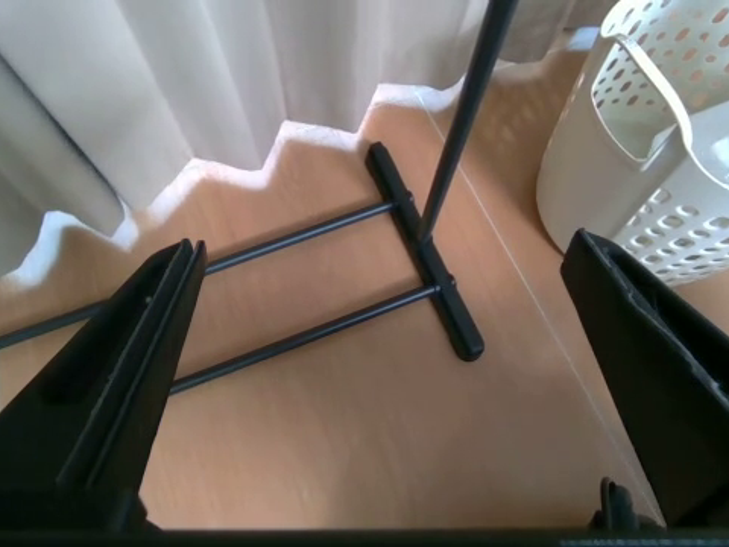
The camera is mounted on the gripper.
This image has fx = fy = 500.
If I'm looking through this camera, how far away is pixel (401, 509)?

69.8cm

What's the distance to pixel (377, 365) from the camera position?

77.7cm

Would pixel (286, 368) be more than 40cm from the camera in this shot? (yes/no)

Yes

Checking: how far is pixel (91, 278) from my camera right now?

81.7cm

